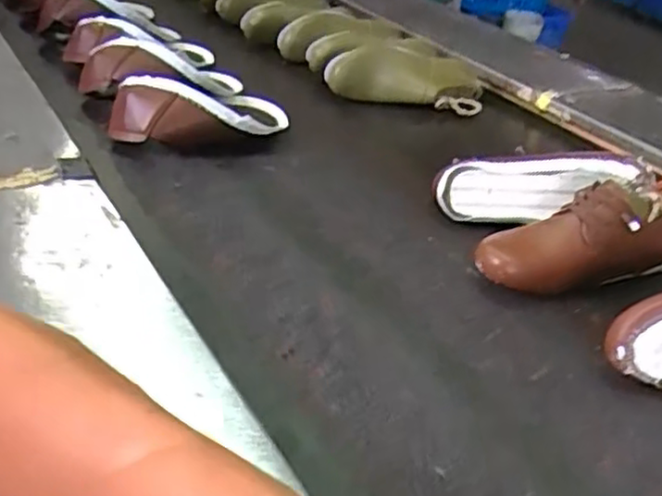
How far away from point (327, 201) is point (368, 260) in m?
0.12

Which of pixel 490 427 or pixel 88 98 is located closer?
pixel 490 427

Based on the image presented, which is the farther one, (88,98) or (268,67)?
(268,67)

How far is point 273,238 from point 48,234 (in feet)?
0.69

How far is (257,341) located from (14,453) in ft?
1.01

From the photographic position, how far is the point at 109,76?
90.7cm

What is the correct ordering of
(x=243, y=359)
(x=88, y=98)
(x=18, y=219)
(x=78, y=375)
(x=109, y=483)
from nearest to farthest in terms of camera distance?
(x=109, y=483), (x=78, y=375), (x=243, y=359), (x=18, y=219), (x=88, y=98)

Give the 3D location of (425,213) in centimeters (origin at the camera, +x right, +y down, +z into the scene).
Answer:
(10.3, -3.8, 76.9)

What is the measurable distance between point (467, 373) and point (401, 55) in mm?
594

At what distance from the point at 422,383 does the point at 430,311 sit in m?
0.09

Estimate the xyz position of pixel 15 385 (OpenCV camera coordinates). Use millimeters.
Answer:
(-123, 54, 272)

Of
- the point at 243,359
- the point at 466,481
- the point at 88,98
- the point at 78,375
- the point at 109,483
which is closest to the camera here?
the point at 109,483

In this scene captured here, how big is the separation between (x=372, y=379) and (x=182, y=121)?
432mm

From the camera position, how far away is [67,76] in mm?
983

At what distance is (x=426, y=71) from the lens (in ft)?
3.33

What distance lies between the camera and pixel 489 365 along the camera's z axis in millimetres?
570

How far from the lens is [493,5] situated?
2.25 metres

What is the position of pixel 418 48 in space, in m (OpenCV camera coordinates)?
(0.131, -0.297, 1.046)

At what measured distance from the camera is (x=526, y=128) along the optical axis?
1033 mm

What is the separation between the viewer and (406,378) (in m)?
0.55

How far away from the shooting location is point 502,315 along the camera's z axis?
24.63 inches

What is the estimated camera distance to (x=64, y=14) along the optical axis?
3.686 ft
